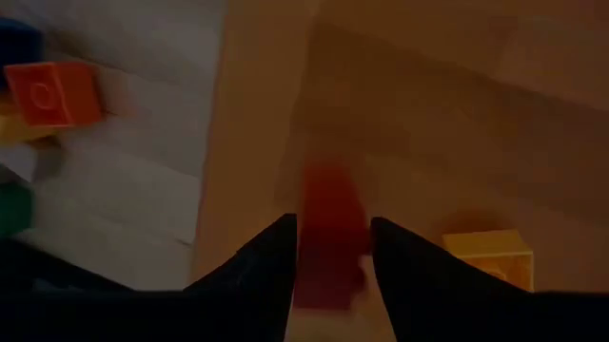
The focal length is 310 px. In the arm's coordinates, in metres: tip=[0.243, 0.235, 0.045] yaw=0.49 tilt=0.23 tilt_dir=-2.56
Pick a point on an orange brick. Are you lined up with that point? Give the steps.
Orange brick: at (51, 85)
Going straight down, the gripper lands at: (353, 171)
Gap right in the image ≈ -0.151 m
Gap up in the image ≈ 0.041 m
Image right, in the arm's axes = (cos(yaw), sin(yaw)) = (cos(0.49), sin(0.49)) = (0.882, 0.471)
Image up, in the arm's axes = (-sin(yaw), cos(yaw)) = (-0.471, 0.882)
Move = gap right × image right + gap up × image up = -0.151 × (0.882, 0.471) + 0.041 × (-0.471, 0.882) = (-0.152, -0.035) m
Target = tip + move = (0.243, 0.235) + (-0.152, -0.035) = (0.091, 0.200) m
Length of the move = √((-0.152)² + (-0.035)²) = 0.156 m
Lined up (within 0.02 m)? 0.156 ≥ 0.02, so no
